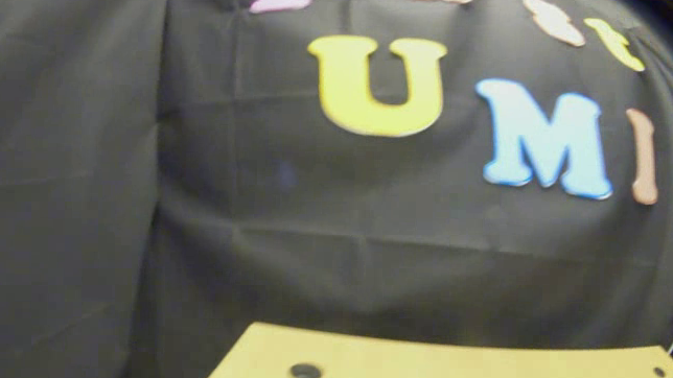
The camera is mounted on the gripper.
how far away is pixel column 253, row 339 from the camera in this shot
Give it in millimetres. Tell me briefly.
The range from the camera to pixel column 253, row 339 is 602 mm.
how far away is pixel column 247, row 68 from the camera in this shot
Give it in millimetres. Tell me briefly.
The range from the camera to pixel column 247, row 68 is 1014 mm.
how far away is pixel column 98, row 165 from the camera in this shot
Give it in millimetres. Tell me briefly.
The range from the camera to pixel column 98, row 165 is 759 mm.
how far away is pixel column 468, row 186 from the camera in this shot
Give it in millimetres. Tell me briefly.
The range from the camera to pixel column 468, row 186 is 902 mm.
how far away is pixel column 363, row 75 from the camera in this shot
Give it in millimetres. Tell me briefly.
The range from the camera to pixel column 363, row 75 is 967 mm.
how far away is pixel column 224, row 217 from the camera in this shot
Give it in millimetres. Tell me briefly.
The range from the camera to pixel column 224, row 217 is 977 mm.
